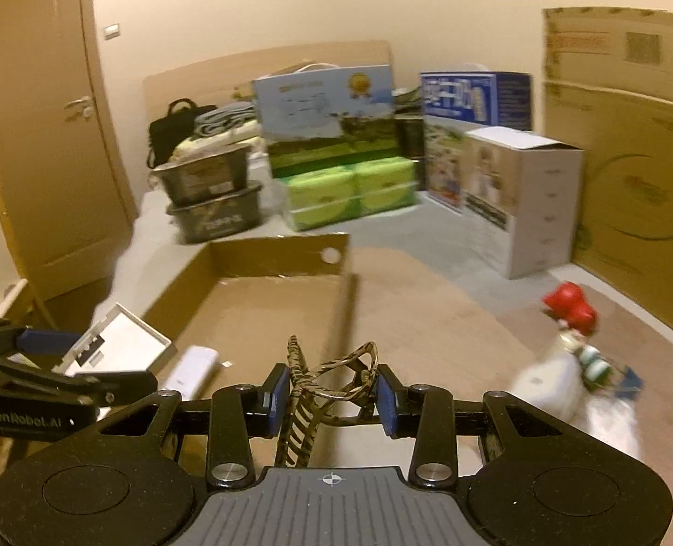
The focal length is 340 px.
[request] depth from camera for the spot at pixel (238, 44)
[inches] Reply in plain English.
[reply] Estimated at 56.7 inches.
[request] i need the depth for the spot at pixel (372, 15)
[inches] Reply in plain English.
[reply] Depth: 61.7 inches.
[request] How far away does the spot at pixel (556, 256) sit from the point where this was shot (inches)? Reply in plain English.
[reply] About 17.7 inches.
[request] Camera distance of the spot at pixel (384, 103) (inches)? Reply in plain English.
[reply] 25.6 inches.
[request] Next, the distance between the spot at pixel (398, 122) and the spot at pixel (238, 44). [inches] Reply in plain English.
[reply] That's roughly 50.0 inches.
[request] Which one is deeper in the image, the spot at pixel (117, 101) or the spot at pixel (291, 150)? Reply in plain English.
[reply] The spot at pixel (117, 101), I'd say.
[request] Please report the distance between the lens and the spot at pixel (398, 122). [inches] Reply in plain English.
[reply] It's 28.0 inches away.
